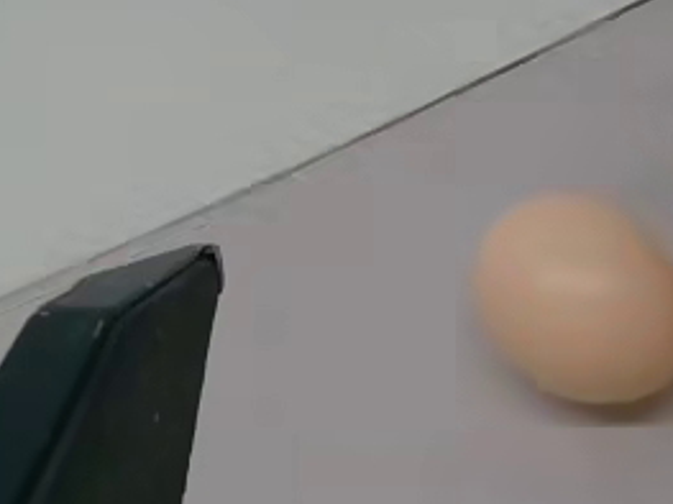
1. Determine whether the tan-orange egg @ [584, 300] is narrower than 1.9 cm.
nope
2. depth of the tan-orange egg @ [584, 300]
177 mm
